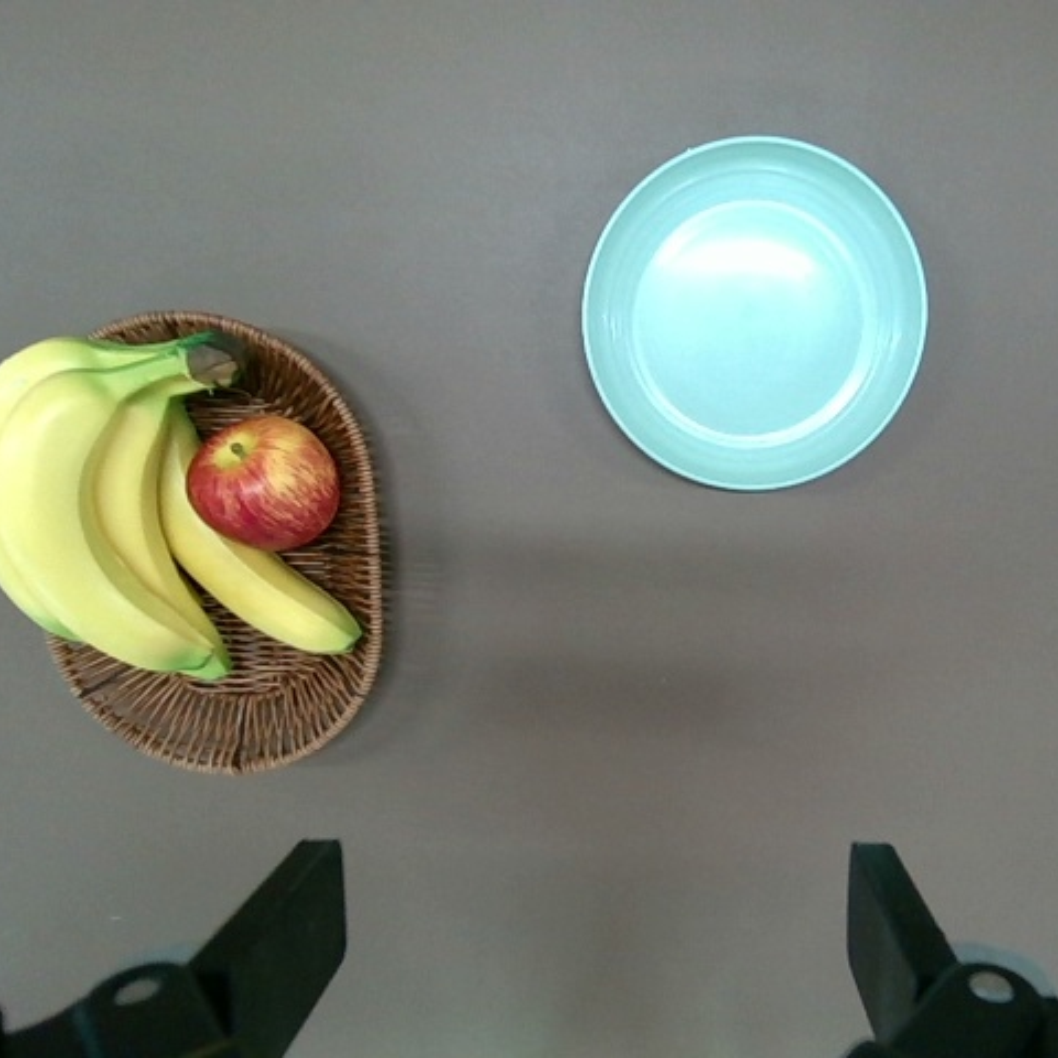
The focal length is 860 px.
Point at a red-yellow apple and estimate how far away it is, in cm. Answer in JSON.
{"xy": [261, 479], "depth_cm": 45.5}
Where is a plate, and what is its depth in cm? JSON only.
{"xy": [757, 307], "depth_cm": 50.4}
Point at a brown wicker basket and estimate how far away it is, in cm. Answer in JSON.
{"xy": [285, 699], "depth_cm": 54.2}
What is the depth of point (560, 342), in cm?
51.2
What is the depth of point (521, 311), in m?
0.508
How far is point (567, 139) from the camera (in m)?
0.490
